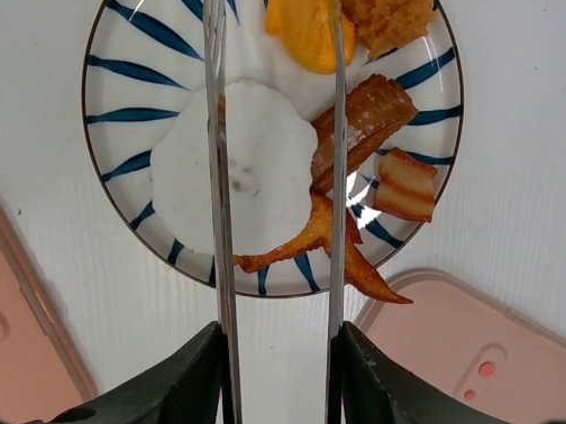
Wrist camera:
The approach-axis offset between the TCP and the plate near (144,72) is one hundred forty-eight millimetres.
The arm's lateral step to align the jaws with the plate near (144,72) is seventy-three millimetres left.
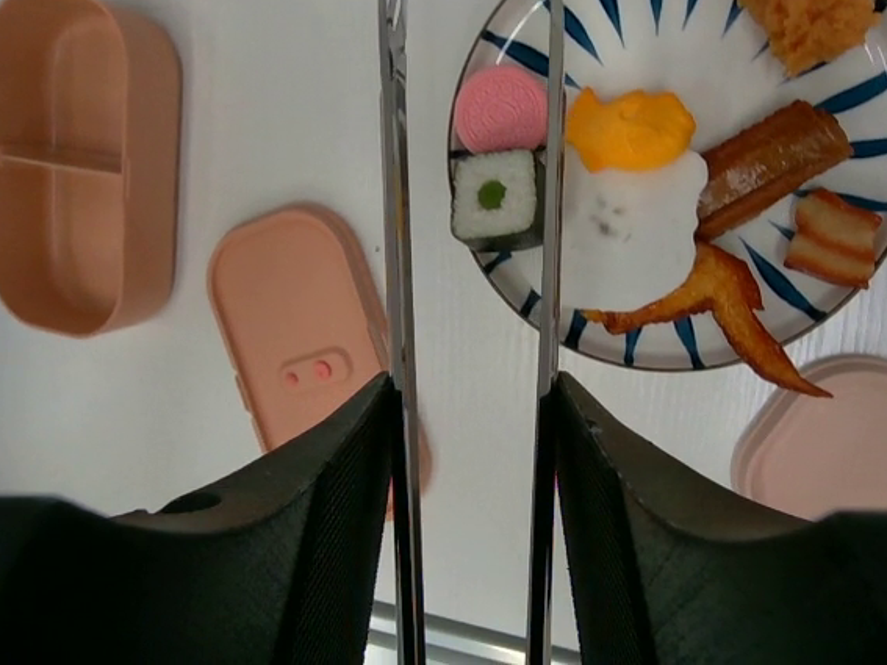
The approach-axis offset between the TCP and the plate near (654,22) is one hundred eighty-eight millimetres.
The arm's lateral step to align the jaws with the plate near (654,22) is eighty millimetres right.
